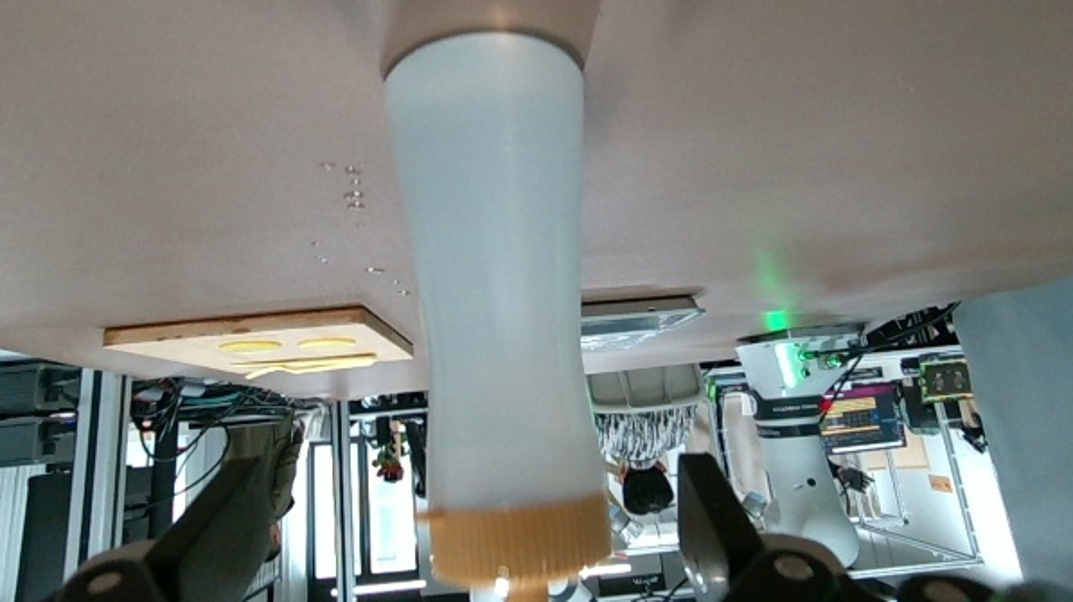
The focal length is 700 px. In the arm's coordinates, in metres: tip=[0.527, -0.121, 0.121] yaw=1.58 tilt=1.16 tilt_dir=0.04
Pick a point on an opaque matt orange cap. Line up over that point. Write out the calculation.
Opaque matt orange cap: pixel (500, 543)
Going straight down, the gripper lands at: (449, 1)
Error right in the picture ≈ 0.004 m
Error up in the picture ≈ -0.025 m
Picture right, in the arm's axes = (cos(yaw), sin(yaw)) = (cos(1.58), sin(1.58)) = (-0.009, 1.000)
Picture up, in the arm's axes = (-sin(yaw), cos(yaw)) = (-1.000, -0.009)
Move = error right × picture right + error up × picture up = 0.004 × (-0.009, 1.000) + (-0.025) × (-1.000, -0.009) = (0.025, 0.004) m
Goal = tip + move = (0.527, -0.121) + (0.025, 0.004) = (0.552, -0.117) m
Length of the move = √(0.025² + 0.004²) = 0.025 m
Already lined up (within 0.02 m)? 0.025 ≥ 0.02, so no
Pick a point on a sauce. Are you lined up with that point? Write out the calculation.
Sauce: pixel (489, 313)
Going straight down, the gripper lands at: (449, 1)
Error right in the picture ≈ 0.005 m
Error up in the picture ≈ -0.026 m
Picture right, in the arm's axes = (cos(yaw), sin(yaw)) = (cos(1.58), sin(1.58)) = (-0.009, 1.000)
Picture up, in the arm's axes = (-sin(yaw), cos(yaw)) = (-1.000, -0.009)
Move = error right × picture right + error up × picture up = 0.005 × (-0.009, 1.000) + (-0.026) × (-1.000, -0.009) = (0.026, 0.005) m
Goal = tip + move = (0.527, -0.121) + (0.026, 0.005) = (0.553, -0.116) m
Length of the move = √(0.026² + 0.005²) = 0.026 m
Lined up (within 0.02 m)? 0.026 ≥ 0.02, so no
